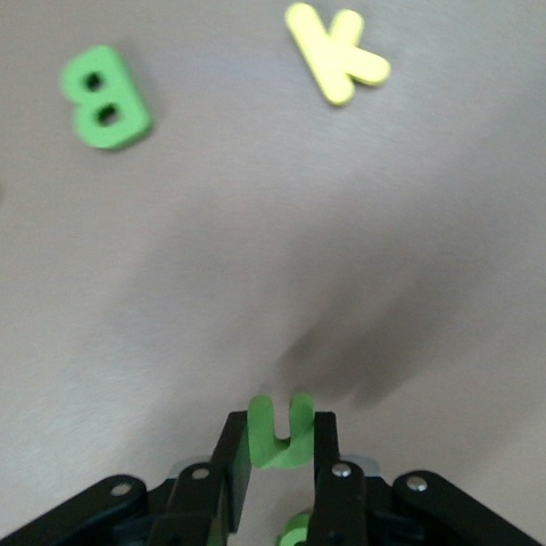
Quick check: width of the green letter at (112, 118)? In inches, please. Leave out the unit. 0.9
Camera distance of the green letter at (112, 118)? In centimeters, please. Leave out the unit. 15.9
